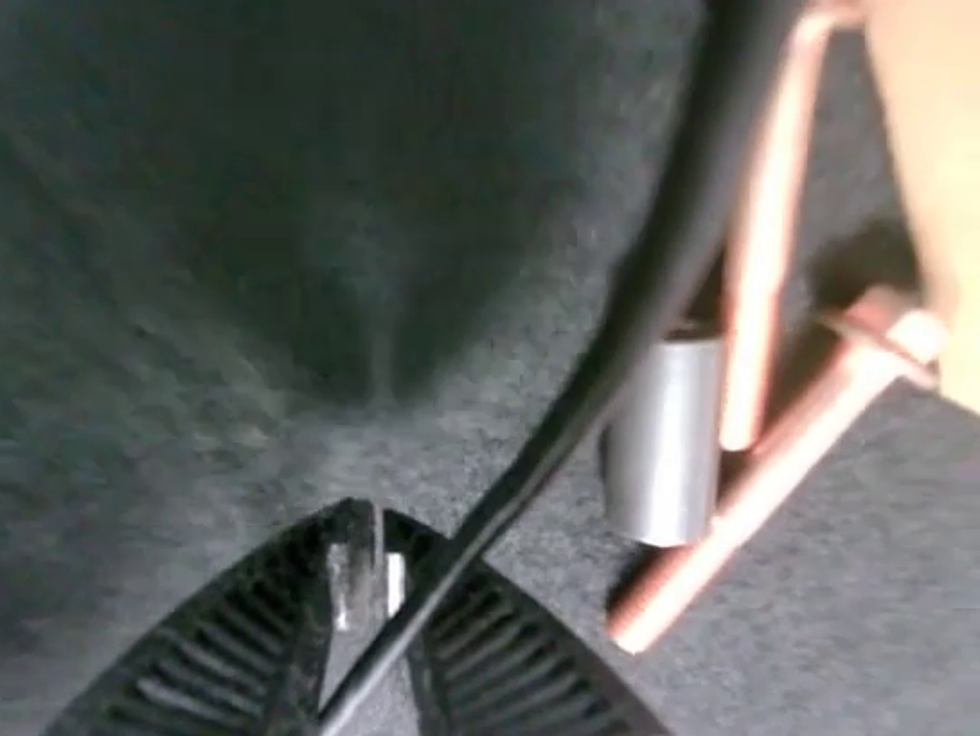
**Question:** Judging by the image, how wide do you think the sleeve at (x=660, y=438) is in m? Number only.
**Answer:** 0.018

